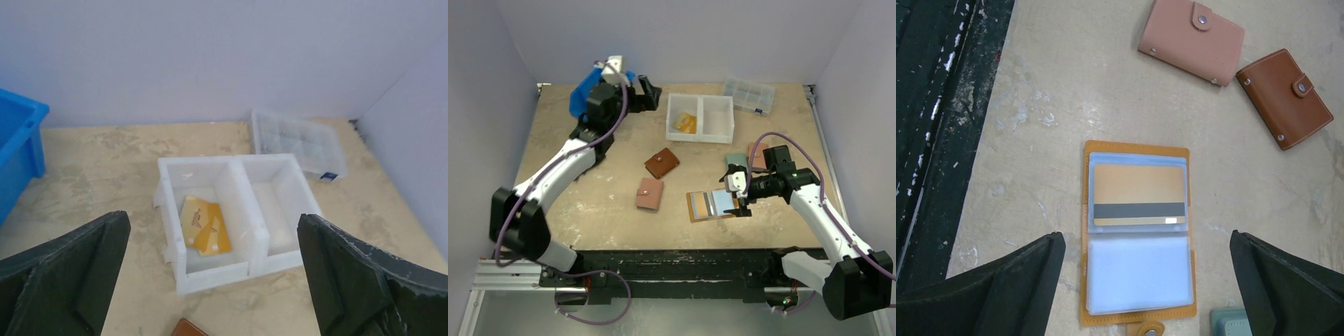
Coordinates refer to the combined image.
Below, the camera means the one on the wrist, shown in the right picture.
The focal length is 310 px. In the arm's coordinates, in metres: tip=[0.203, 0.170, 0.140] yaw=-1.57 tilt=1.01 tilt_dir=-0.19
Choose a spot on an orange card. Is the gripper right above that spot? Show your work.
Orange card: pixel (1139, 194)
Spot straight below the gripper: (1105, 247)
Offset right in the picture ≈ 0.029 m
Offset up in the picture ≈ 0.047 m
Picture right, in the arm's axes = (cos(yaw), sin(yaw)) = (cos(-1.57), sin(-1.57)) = (0.001, -1.000)
Picture up, in the arm's axes = (-sin(yaw), cos(yaw)) = (1.000, 0.001)
Move = offset right × picture right + offset up × picture up = 0.029 × (0.001, -1.000) + 0.047 × (1.000, 0.001) = (0.047, -0.029) m
Goal = tip + move = (0.203, 0.170) + (0.047, -0.029) = (0.250, 0.141) m
Length of the move = √(0.047² + (-0.029)²) = 0.055 m
Lined up (within 0.02 m)? 0.055 ≥ 0.02, so no
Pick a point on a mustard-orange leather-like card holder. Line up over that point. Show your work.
Mustard-orange leather-like card holder: pixel (1136, 234)
Spot straight below the gripper: (1105, 247)
Offset right in the picture ≈ 0.028 m
Offset up in the picture ≈ 0.011 m
Picture right, in the arm's axes = (cos(yaw), sin(yaw)) = (cos(-1.57), sin(-1.57)) = (0.001, -1.000)
Picture up, in the arm's axes = (-sin(yaw), cos(yaw)) = (1.000, 0.001)
Move = offset right × picture right + offset up × picture up = 0.028 × (0.001, -1.000) + 0.011 × (1.000, 0.001) = (0.011, -0.028) m
Goal = tip + move = (0.203, 0.170) + (0.011, -0.028) = (0.214, 0.142) m
Length of the move = √(0.011² + (-0.028)²) = 0.030 m
Already lined up (within 0.02 m)? 0.030 ≥ 0.02, so no
